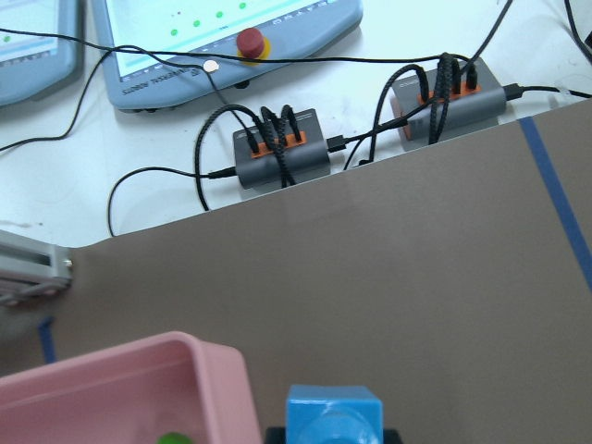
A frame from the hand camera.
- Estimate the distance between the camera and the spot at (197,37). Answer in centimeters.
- ~48.2 cm
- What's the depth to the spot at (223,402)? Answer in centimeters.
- ~22.6 cm
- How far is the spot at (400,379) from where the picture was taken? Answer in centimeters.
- ~28.8 cm
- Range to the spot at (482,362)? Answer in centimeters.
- ~28.3 cm
